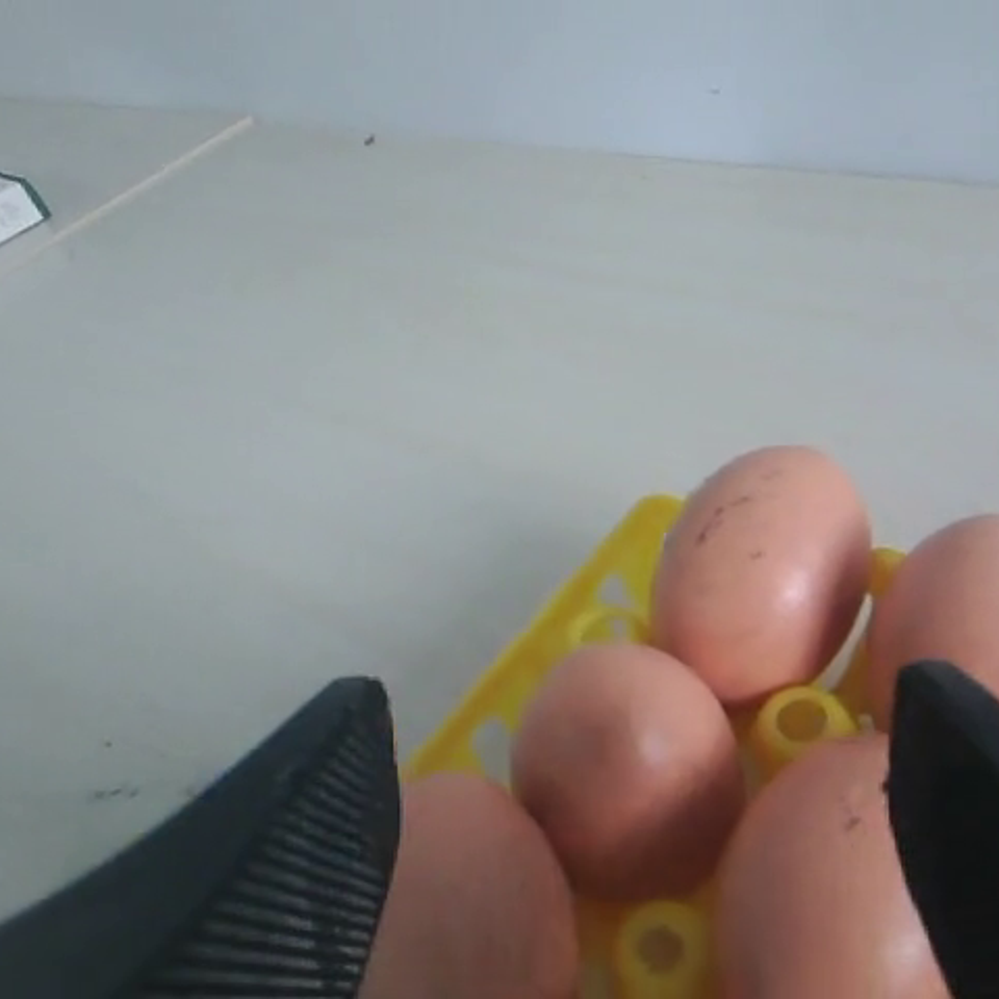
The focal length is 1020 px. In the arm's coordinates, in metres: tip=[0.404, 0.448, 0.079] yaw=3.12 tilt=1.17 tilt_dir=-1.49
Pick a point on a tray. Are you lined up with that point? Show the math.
Tray: pixel (592, 604)
Where the gripper would land if lowered straight down: (701, 908)
Offset right in the picture ~ -0.027 m
Offset up in the picture ~ 0.087 m
Picture right, in the arm's axes = (cos(yaw), sin(yaw)) = (cos(3.12), sin(3.12)) = (-1.000, 0.022)
Picture up, in the arm's axes = (-sin(yaw), cos(yaw)) = (-0.022, -1.000)
Move = offset right * picture right + offset up * picture up = -0.027 * (-1.000, 0.022) + 0.087 * (-0.022, -1.000) = (0.025, -0.088) m
New position = tip + move = (0.404, 0.448) + (0.025, -0.088) = (0.429, 0.360) m
Length of the move = sqrt(0.025**2 + (-0.088)**2) = 0.091 m
Lined up (within 0.02 m)? 0.091 >= 0.02, so no
